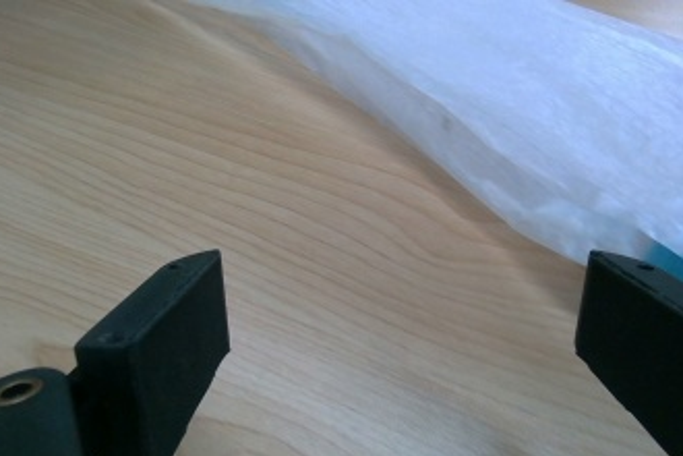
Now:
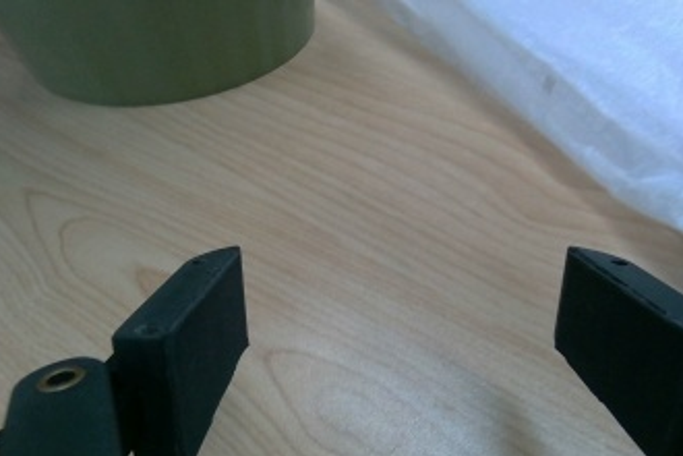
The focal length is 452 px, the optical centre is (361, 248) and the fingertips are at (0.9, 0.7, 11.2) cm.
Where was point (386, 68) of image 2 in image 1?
[299, 115]
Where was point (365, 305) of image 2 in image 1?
[274, 361]
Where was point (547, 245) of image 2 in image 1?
[452, 282]
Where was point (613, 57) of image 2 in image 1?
[512, 91]
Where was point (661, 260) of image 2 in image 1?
[559, 287]
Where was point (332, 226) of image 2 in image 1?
[241, 282]
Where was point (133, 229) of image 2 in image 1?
[33, 302]
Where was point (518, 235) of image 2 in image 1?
[424, 274]
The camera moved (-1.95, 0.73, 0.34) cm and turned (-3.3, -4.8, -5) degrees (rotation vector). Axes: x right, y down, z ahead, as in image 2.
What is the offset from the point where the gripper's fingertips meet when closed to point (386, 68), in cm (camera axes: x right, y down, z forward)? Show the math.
Same point in image 1: (299, 115)
Lens distortion: small
Without the rotation = (299, 115) rotated by (3.3, 4.8, 5) degrees = (349, 84)
Shift in x = 349 - 386 = -37 px
Pixels from centre = 349 - 361 = -12 px
Depth = (focal length * move right - pixels from centre * move ahead) / shift = (452 * (-1.95) - (-12) * 0.34) / (-37) = (-881.4 - (-4.08)) / (-37) = -877.32 / (-37) = 23.7 cm
Right of the camera = (x - centre x) * depth / focal length = (386 - 361) * 23.7 / 452 = 1.3 cm
Down from the camera = (y - centre y) * depth / focal length = (68 - 248) * 23.7 / 452 = -9.4 cm
Offset = (right, down, depth) - fingertips = (1.3, -9.4, 23.7) - (0.9, 0.7, 11.2) = (0.4, -10.1, 12.5) cm
If I closed now, would that point be between the fingertips? no
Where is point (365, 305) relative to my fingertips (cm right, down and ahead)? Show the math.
Same point in image 1: (274, 361)
Lens distortion: small
Without the rotation = (274, 361) rotated by (3.3, 4.8, 5) degrees = (305, 326)
Shift in x = 305 - 365 = -60 px
Pixels from centre = 305 - 361 = -56 px
Depth = (focal length * move right - pixels from centre * move ahead) / shift = (452 * (-1.95) - (-56) * 0.34) / (-60) = (-881.4 - (-19.04)) / (-60) = -862.36 / (-60) = 14.4 cm
Right of the camera = (x - centre x) * depth / focal length = (365 - 361) * 14.4 / 452 = 0.1 cm
Down from the camera = (y - centre y) * depth / focal length = (305 - 248) * 14.4 / 452 = 1.8 cm
Offset = (right, down, depth) - fingertips = (0.1, 1.8, 14.4) - (0.9, 0.7, 11.2) = (-0.8, 1.1, 3.2) cm
If I closed now, would that point be between the fingertips? no
